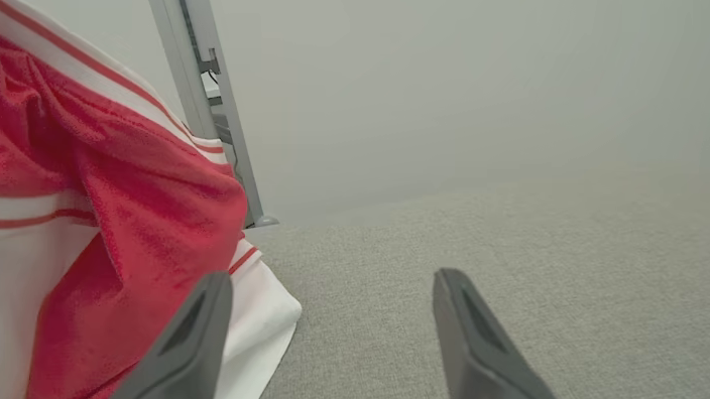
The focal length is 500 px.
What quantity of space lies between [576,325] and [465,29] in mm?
516

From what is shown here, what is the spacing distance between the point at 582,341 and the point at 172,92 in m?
0.606

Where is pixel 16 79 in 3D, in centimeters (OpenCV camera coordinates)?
(-10.9, -3.9, 15.6)

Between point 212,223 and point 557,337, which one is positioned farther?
point 557,337

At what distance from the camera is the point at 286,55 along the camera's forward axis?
0.690m

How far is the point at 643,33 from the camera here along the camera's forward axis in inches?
28.15

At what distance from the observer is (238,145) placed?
2.388 ft

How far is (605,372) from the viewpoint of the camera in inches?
9.46

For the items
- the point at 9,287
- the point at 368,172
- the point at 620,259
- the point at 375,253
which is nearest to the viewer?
the point at 9,287

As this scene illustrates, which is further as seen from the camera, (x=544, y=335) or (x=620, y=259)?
(x=620, y=259)

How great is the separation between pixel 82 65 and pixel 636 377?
27.1 cm

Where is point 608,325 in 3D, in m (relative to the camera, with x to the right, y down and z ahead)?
(0.136, 0.068, 0.270)

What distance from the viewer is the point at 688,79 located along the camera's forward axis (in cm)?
74.3

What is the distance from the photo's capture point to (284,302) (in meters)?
0.283

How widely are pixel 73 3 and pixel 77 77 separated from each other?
0.571 metres

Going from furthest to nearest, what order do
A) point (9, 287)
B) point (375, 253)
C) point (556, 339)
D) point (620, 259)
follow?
point (375, 253) → point (620, 259) → point (556, 339) → point (9, 287)

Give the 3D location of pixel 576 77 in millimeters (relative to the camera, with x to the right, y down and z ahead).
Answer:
(308, -170, 731)

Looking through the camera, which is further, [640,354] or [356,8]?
[356,8]

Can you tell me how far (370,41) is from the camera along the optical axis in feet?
2.267

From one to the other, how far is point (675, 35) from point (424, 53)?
0.345 metres

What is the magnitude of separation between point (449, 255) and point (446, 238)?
0.092 ft

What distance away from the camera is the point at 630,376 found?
23.7 cm

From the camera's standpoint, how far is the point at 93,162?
0.593ft
